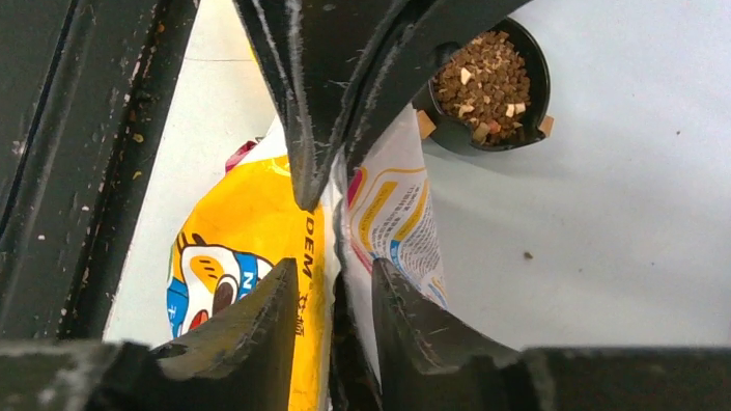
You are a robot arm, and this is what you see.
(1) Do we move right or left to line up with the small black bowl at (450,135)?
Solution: right
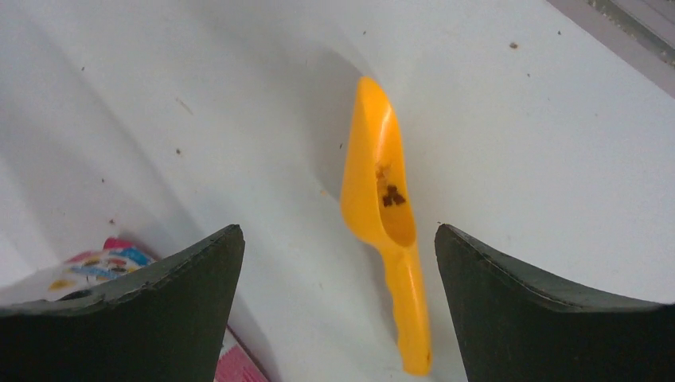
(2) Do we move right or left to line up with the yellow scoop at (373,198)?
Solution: right
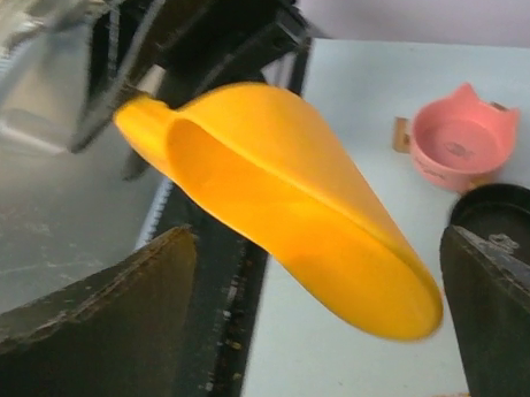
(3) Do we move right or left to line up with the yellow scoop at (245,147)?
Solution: left
